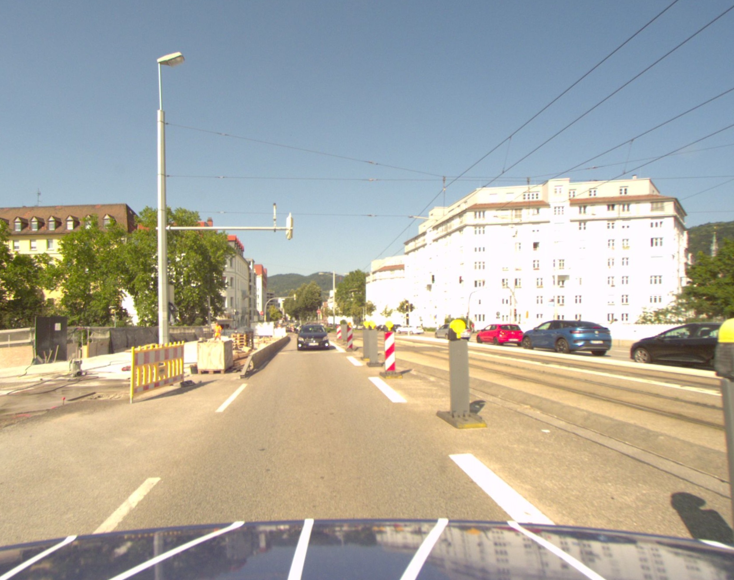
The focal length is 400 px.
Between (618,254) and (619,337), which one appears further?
(618,254)

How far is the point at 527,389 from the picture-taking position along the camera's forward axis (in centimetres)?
882

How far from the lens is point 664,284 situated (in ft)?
218

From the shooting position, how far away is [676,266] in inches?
2708

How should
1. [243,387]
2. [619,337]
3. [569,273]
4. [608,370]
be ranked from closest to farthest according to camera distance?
1. [243,387]
2. [608,370]
3. [619,337]
4. [569,273]

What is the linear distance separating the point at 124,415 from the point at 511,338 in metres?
22.9

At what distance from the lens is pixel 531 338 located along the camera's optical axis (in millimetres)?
21175

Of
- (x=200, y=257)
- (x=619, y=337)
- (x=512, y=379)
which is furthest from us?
(x=200, y=257)

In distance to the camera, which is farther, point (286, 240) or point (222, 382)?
point (286, 240)

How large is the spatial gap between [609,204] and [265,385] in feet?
232

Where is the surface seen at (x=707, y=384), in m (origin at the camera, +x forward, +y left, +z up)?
(9.95, -7.45, -2.18)

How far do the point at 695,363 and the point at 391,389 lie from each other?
31.2 ft

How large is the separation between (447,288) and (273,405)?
226 ft

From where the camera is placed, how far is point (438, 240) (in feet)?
261

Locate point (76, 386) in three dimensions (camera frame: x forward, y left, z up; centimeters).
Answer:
(1027, 855, -281)

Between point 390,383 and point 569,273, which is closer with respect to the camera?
point 390,383

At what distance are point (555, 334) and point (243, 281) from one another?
63.5 meters

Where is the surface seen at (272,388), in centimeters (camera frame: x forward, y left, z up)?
(942, 241, -244)

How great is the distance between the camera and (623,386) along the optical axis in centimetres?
931

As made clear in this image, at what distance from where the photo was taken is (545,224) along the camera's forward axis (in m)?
67.4

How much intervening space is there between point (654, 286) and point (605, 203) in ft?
47.1

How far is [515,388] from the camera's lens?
8859 millimetres

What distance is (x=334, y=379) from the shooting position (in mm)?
10910
